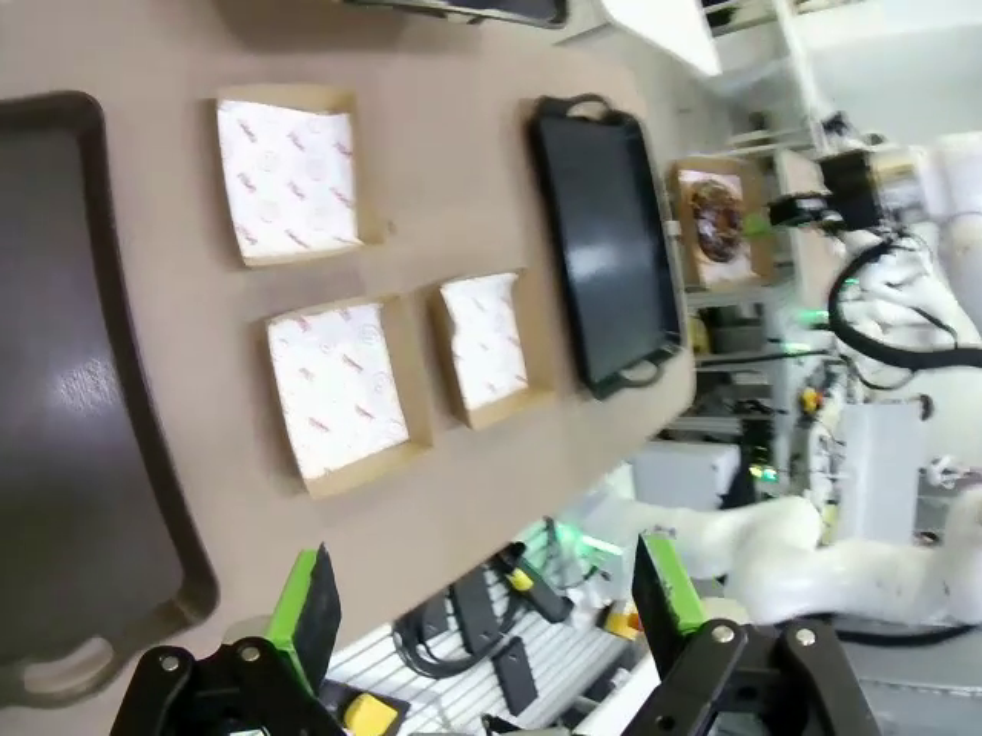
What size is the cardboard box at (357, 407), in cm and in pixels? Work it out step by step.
True span ≈ 15.6 cm
Endpoints: (331, 304), (375, 479)
Apparent span = √((375 − 331)² + (479 − 304)²) = 180 px
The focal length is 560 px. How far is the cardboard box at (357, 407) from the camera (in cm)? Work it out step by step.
Depth = focal length × true span ÷ apparent span = 560 × 15.6 ÷ 180 = 48.5 cm
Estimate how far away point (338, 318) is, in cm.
45.9
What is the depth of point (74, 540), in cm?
29.7
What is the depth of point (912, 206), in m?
0.45
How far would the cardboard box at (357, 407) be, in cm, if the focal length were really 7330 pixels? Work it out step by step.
Depth = focal length × true span ÷ apparent span = 7330 × 15.6 ÷ 180 = 635.3 cm
